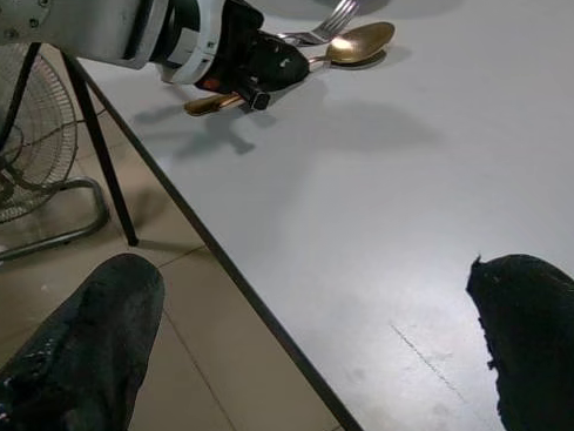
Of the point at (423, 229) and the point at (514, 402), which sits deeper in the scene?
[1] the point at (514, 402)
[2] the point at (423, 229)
2

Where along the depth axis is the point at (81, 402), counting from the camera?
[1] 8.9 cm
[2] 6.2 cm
2

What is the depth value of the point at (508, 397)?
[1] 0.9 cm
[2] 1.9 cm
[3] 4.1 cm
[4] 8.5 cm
4

